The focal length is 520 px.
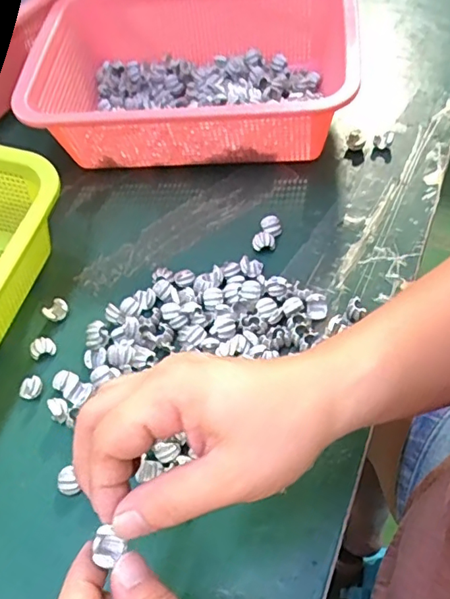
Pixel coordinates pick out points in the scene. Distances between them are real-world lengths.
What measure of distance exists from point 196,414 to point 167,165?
31.4cm

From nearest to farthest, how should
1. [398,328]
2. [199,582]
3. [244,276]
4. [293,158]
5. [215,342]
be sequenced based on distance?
[398,328], [199,582], [215,342], [244,276], [293,158]

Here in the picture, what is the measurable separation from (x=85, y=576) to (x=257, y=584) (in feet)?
0.363

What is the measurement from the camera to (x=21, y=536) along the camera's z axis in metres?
0.305

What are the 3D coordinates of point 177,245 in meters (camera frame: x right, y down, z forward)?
(-0.037, -0.042, 0.418)

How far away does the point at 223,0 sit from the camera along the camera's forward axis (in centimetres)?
50.5

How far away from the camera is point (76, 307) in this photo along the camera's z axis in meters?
0.394

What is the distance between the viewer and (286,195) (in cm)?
43.2

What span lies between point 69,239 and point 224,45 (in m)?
0.268

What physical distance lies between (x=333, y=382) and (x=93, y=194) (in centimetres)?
31.9

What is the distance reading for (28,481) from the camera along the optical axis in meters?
0.323

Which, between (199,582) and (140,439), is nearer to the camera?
(140,439)

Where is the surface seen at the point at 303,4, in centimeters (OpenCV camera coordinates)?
(7.0, -26.1, 48.4)

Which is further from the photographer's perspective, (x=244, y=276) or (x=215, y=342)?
(x=244, y=276)

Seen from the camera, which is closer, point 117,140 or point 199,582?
point 199,582

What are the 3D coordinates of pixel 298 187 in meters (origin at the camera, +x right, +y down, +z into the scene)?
(0.061, -0.092, 0.436)

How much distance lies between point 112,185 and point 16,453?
24.1 cm

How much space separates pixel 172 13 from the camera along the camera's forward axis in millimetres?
515

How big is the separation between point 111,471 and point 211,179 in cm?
30.3

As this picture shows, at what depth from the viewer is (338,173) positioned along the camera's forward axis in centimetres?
44.7

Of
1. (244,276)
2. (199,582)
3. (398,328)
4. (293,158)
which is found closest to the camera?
(398,328)

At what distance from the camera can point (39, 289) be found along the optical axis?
0.403 meters

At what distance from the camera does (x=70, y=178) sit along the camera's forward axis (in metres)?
0.477
